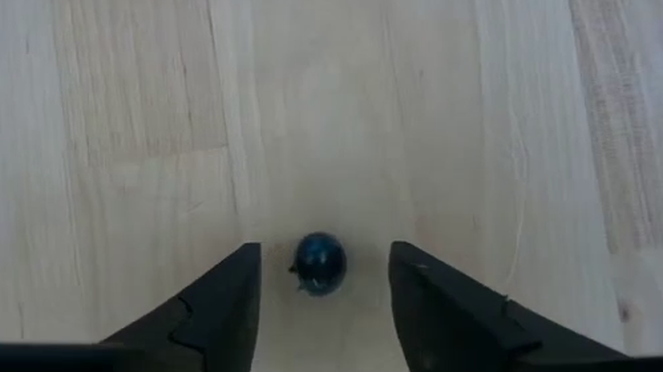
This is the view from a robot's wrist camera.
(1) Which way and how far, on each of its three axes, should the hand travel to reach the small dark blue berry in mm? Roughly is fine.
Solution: right: 1, down: 1 and forward: 1
